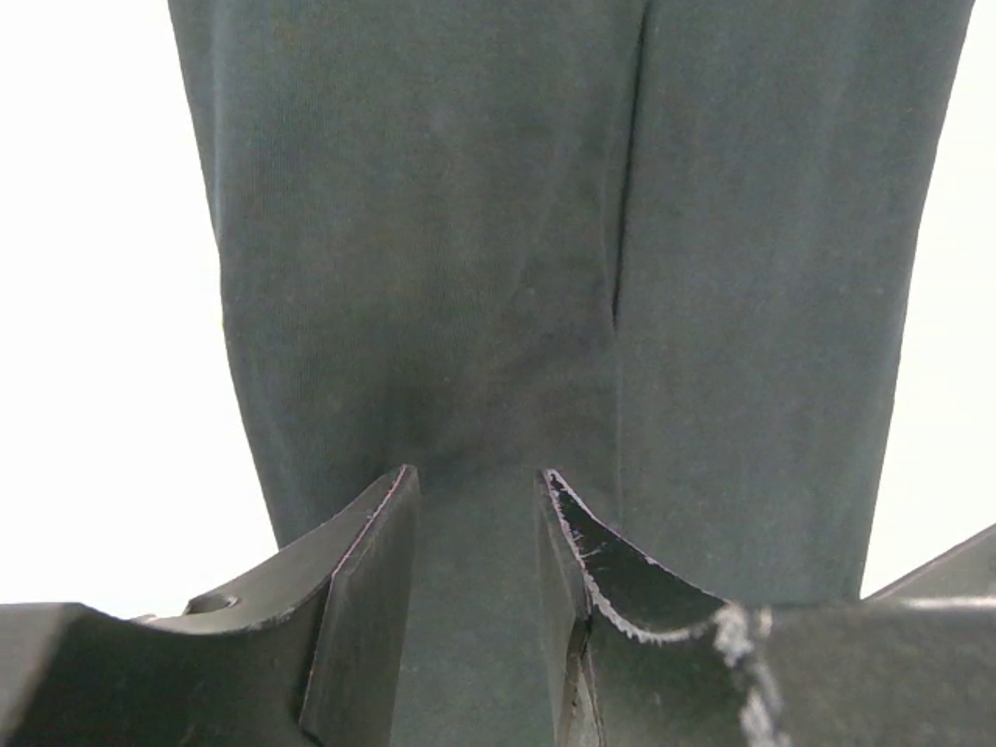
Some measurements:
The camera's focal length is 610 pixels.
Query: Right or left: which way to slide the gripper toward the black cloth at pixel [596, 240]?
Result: right
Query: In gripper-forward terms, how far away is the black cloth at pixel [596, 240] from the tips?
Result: 0.072 meters
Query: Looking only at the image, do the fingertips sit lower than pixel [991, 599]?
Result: no
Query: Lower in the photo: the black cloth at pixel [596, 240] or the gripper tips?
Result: the gripper tips
